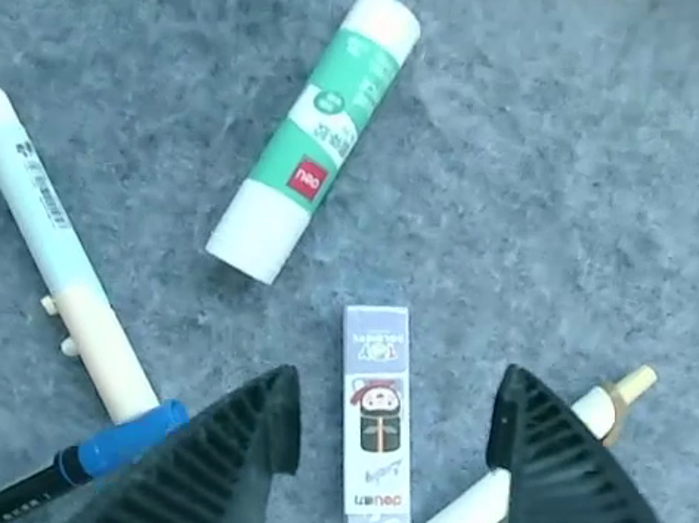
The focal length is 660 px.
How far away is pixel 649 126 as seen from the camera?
7.37 inches

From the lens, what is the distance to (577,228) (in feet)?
0.60

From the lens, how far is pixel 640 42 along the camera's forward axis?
0.19 m

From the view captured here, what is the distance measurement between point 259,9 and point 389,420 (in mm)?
119

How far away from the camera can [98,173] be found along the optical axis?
184 mm

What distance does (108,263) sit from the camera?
182mm

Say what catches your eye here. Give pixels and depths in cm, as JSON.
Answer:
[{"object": "blue pen", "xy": [124, 438], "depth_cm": 16.0}, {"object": "small box", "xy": [377, 412], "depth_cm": 16.5}, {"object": "cream pen", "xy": [469, 514], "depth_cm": 16.7}, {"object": "white pen", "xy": [50, 250], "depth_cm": 17.2}]

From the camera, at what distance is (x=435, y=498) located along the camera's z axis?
0.18 metres

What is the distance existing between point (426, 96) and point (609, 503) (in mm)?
125

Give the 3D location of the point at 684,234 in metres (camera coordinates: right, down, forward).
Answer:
(0.092, -0.007, 0.183)

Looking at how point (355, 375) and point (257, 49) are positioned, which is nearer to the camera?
point (355, 375)

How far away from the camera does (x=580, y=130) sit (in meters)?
0.19

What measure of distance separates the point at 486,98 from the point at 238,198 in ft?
0.25

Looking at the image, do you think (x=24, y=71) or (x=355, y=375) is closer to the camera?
(x=355, y=375)

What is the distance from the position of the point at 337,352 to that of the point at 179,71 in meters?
0.09

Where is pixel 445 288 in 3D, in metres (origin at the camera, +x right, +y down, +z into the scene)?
(0.026, 0.007, 0.182)

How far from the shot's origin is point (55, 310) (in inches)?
6.84
